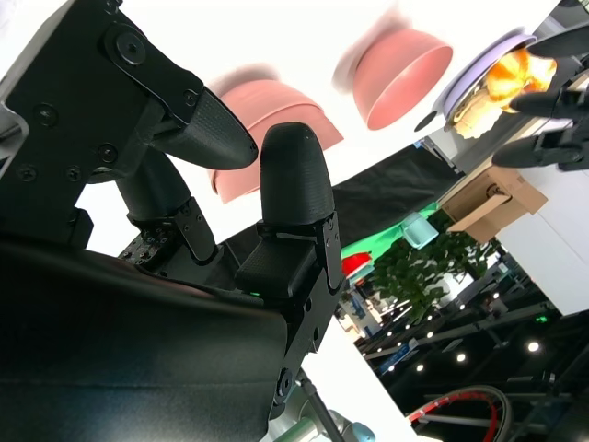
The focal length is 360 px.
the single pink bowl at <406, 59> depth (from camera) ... 34 cm
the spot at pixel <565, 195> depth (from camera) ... 198 cm
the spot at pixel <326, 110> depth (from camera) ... 44 cm
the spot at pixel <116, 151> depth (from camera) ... 7 cm
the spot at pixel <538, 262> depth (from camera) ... 230 cm
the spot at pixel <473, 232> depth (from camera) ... 210 cm
